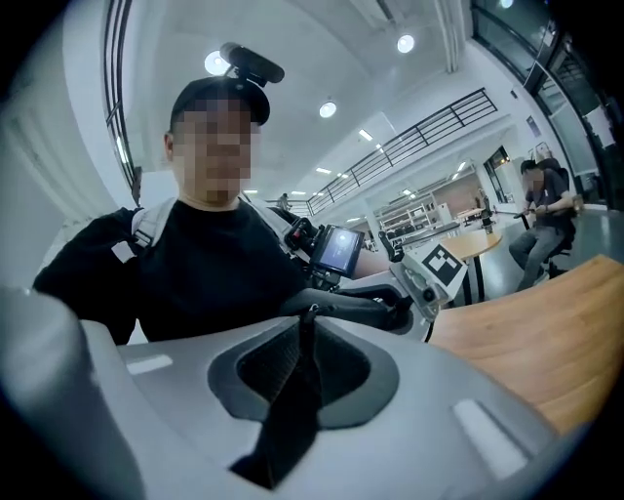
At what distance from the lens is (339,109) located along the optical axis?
3.58 metres

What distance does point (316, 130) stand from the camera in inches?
165.12

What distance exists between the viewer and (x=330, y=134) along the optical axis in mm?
4436

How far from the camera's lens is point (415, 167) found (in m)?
3.27

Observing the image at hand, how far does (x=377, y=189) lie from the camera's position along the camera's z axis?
4264mm

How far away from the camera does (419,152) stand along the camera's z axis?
3028 mm
